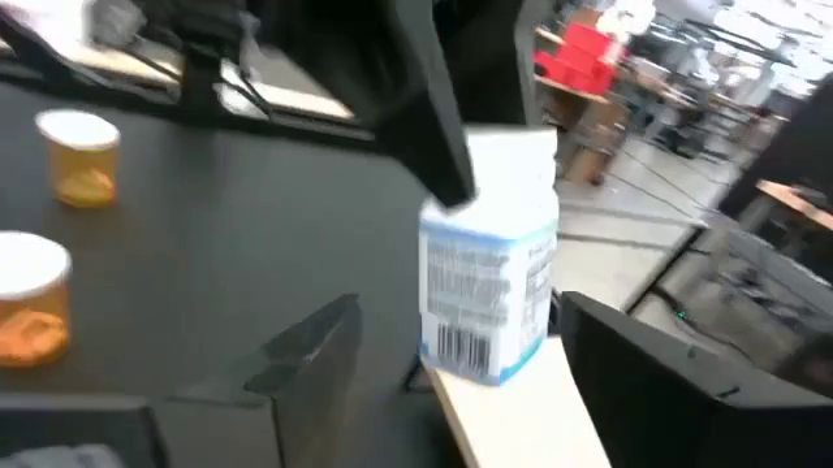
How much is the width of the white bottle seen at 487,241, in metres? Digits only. 0.044
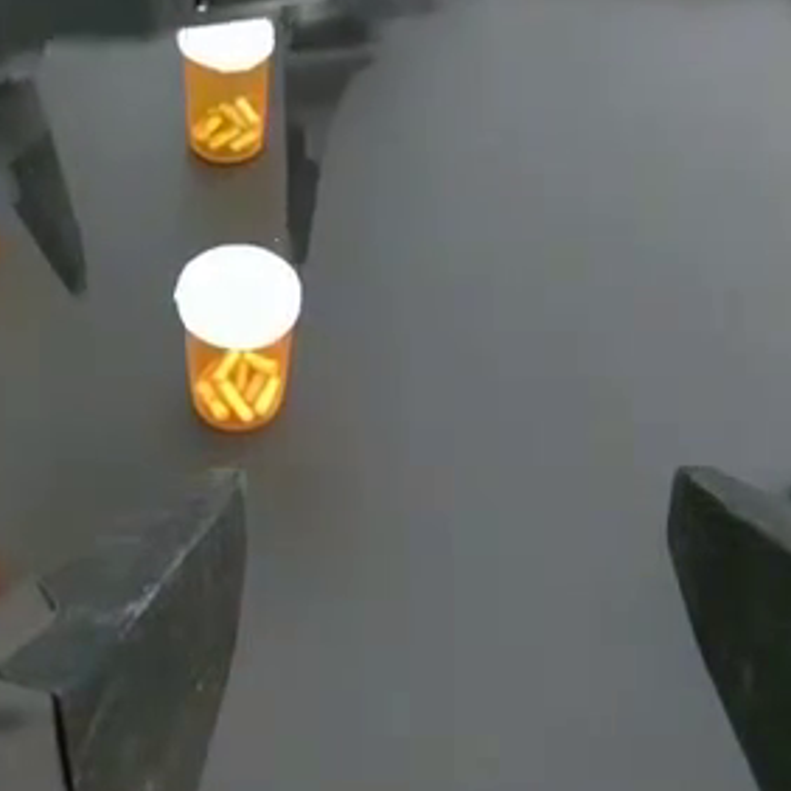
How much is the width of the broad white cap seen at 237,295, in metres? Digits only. 0.045
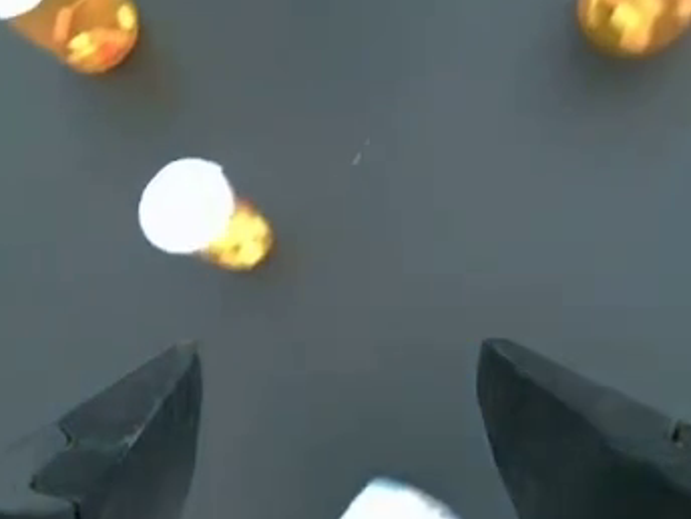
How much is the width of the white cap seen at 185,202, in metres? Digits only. 0.029
